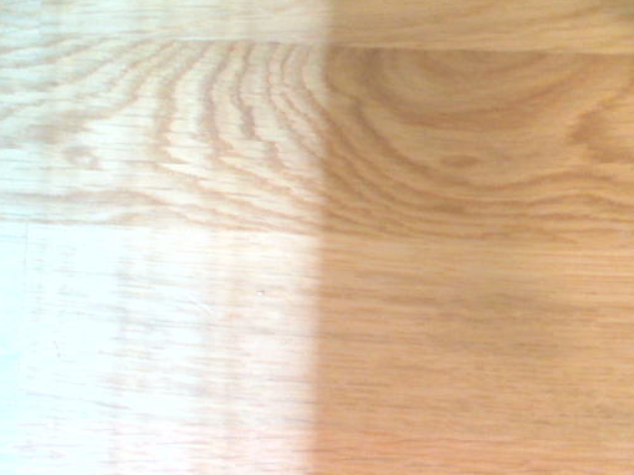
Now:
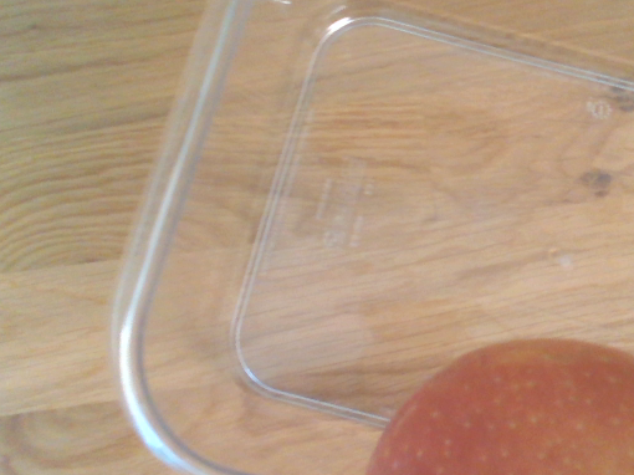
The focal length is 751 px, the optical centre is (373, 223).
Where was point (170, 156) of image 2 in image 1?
out of view
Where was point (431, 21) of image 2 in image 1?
out of view
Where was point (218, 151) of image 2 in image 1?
out of view
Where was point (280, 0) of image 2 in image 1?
out of view
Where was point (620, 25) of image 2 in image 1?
out of view
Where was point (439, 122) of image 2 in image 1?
out of view
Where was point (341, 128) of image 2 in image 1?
out of view
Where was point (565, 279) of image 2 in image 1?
out of view
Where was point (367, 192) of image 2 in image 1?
out of view
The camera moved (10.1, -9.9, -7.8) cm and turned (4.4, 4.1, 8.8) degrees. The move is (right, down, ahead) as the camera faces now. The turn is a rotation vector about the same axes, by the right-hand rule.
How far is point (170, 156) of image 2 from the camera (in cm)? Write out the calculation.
Same point in image 1: out of view, so can't triangulate
Estimated depth ≈ 29.0 cm
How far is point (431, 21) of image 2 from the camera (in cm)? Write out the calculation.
Same point in image 1: out of view, so can't triangulate
Estimated depth ≈ 30.6 cm
